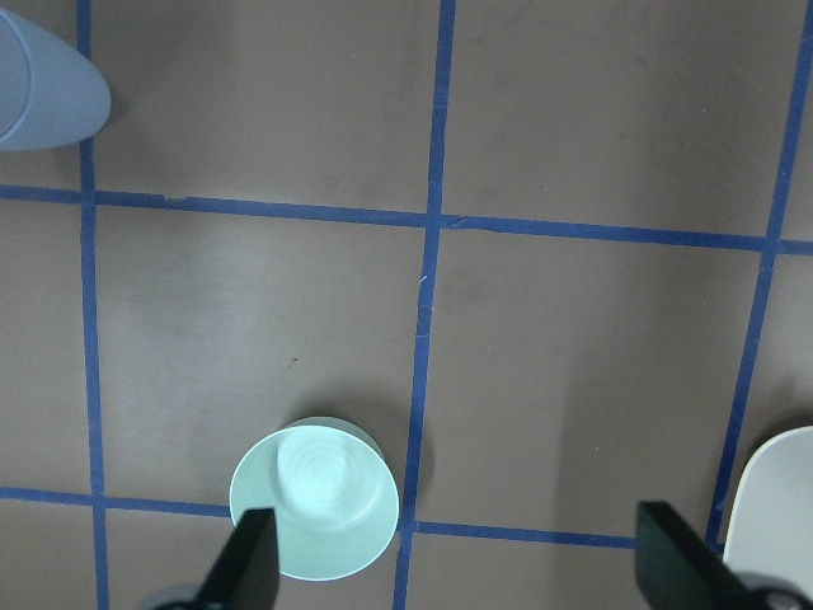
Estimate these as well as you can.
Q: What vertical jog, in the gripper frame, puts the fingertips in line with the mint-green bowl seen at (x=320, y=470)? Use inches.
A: 4.0 in down
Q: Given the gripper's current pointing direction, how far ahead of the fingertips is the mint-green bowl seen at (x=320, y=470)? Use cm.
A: 28.5 cm
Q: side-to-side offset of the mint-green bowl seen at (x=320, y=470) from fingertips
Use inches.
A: 3.2 in to the left
